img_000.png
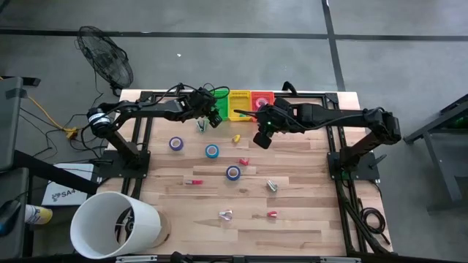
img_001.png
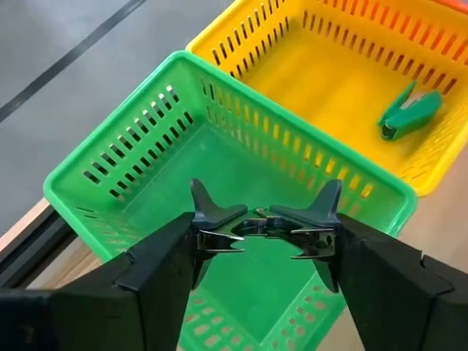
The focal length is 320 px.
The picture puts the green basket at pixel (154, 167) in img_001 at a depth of 21.6 cm.
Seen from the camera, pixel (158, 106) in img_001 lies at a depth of 19.5 cm.
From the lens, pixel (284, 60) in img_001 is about 24.4 cm away.
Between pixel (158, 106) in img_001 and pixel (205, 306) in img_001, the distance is 12.1 cm.
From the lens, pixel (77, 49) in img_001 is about 152.7 cm away.
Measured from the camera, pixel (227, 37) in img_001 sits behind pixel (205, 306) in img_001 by 3.2 cm.
